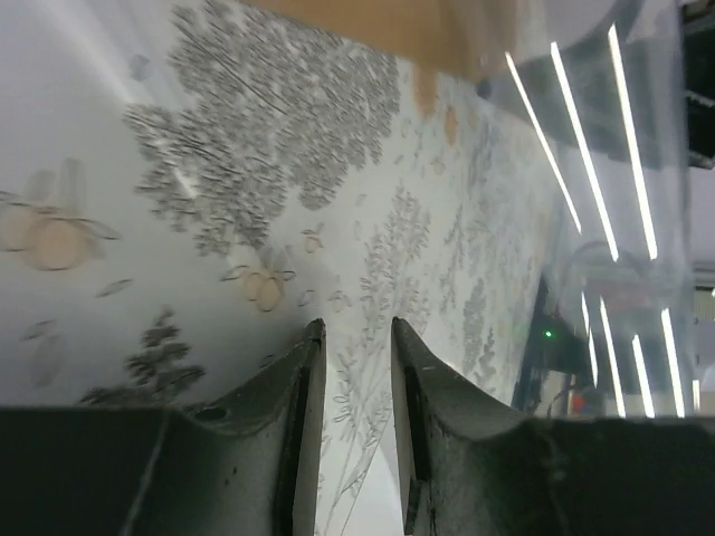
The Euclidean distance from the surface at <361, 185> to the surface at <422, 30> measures 92 millimetres.
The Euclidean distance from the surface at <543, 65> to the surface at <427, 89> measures 124 millimetres.
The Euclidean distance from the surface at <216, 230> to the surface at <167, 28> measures 47 millimetres.
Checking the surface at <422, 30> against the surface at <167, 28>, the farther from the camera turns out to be the surface at <422, 30>.
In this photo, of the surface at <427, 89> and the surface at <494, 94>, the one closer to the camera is the surface at <427, 89>.
